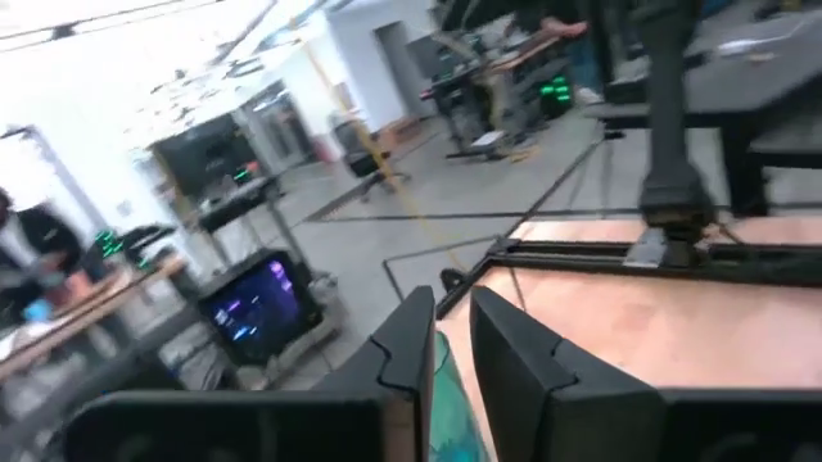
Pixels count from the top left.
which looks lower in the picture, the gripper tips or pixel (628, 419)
Pixel (628, 419).
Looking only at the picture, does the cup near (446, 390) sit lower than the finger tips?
Yes.
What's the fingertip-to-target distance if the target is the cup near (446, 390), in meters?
Roughly 0.306 m.
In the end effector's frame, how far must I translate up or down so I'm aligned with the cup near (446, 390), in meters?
0.214 m down.
